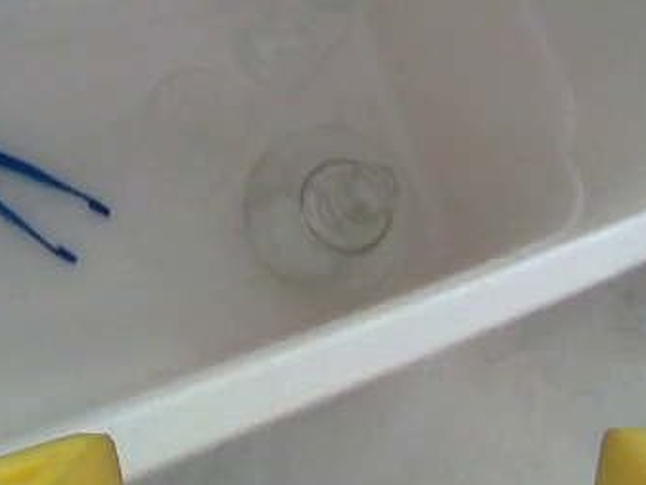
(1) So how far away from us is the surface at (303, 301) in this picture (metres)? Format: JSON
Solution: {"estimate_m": 0.355}
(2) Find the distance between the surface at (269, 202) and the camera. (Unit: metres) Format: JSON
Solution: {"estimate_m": 0.362}
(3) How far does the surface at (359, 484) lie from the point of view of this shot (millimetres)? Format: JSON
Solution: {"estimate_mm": 342}
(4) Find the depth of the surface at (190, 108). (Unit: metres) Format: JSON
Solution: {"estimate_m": 0.361}
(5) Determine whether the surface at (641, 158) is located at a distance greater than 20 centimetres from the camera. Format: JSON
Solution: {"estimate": true}
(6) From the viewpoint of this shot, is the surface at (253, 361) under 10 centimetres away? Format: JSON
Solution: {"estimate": false}
